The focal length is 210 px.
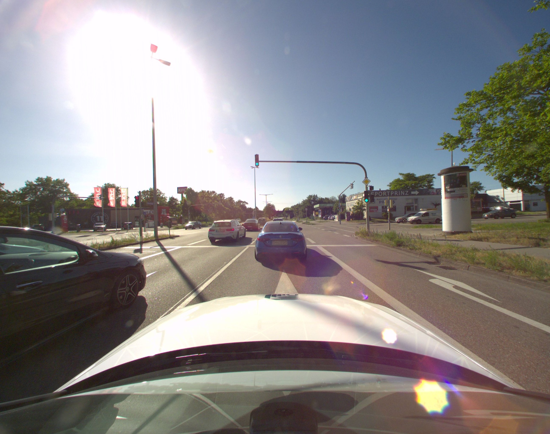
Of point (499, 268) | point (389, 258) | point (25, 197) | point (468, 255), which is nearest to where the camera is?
point (499, 268)

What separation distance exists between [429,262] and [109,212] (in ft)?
240

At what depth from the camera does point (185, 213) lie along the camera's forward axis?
2325 inches

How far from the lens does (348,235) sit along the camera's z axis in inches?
659

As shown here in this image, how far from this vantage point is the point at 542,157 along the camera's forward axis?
8109 millimetres

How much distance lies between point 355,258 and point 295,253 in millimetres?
2592

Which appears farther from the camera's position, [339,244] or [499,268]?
[339,244]

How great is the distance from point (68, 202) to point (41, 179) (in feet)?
31.7

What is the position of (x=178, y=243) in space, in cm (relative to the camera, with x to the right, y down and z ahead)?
(-631, 174, 1302)

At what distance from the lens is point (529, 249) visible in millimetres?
7085

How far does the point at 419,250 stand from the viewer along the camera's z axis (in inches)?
327

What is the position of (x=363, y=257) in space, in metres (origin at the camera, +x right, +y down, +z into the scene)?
(3.16, 1.55, 7.68)

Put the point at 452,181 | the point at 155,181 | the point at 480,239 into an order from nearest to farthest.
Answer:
1. the point at 480,239
2. the point at 452,181
3. the point at 155,181

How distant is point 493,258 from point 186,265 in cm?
903

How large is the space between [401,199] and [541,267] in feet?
148

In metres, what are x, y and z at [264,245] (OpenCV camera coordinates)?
(-0.47, 0.94, 6.60)

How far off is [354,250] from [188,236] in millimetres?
15194

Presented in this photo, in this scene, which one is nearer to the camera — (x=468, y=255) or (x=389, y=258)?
(x=468, y=255)

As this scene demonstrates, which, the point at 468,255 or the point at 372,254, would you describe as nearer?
the point at 468,255

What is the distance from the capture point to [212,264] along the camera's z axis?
6.87 metres

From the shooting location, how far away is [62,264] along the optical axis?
8.33 ft

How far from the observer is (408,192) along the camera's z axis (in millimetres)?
44807

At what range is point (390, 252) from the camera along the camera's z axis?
28.3ft
